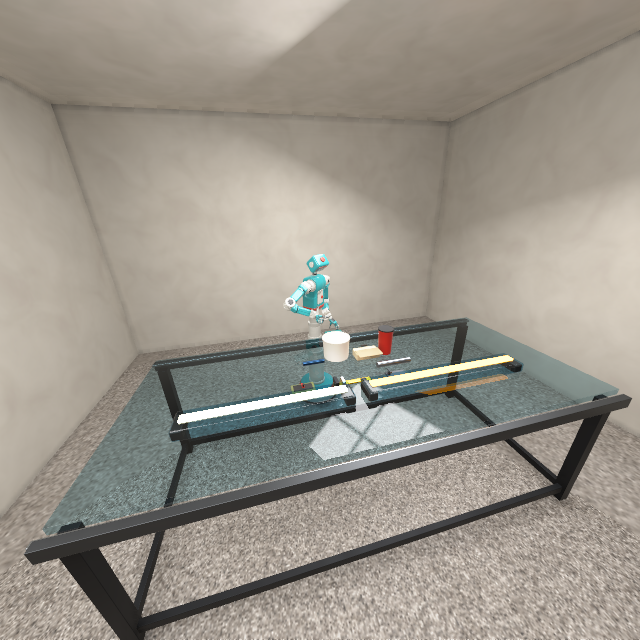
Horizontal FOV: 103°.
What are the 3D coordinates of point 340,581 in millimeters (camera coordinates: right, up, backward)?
(105, -1337, -1301)

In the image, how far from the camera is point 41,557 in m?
0.788

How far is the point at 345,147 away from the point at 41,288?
3.514 metres

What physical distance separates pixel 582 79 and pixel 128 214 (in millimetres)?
4581

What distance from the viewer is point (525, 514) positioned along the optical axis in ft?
5.102

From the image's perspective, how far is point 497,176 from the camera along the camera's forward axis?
2.924 meters

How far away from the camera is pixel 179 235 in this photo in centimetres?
320.3

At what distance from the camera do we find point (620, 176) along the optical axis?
195.8 centimetres

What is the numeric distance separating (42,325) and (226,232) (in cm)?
200.9

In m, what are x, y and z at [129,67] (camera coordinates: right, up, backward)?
(-1.486, 1.969, -1.984)

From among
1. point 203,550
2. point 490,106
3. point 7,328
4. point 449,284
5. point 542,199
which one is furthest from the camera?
point 449,284

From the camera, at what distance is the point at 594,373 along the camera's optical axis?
226.6 cm

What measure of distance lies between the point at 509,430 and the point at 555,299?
2115 millimetres

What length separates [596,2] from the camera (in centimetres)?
152.0

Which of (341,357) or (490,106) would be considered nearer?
(341,357)

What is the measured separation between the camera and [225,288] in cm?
357.0

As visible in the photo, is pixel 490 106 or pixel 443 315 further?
pixel 443 315

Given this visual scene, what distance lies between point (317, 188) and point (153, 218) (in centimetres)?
206.9

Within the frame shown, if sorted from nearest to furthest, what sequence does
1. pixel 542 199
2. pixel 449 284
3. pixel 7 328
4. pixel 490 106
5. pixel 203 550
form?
pixel 203 550
pixel 7 328
pixel 542 199
pixel 490 106
pixel 449 284

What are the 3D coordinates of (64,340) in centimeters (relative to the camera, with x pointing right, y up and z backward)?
(-234.2, -18.8, -233.2)

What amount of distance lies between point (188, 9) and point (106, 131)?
1.965m

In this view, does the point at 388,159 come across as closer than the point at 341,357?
No

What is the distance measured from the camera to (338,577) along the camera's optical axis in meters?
1.316
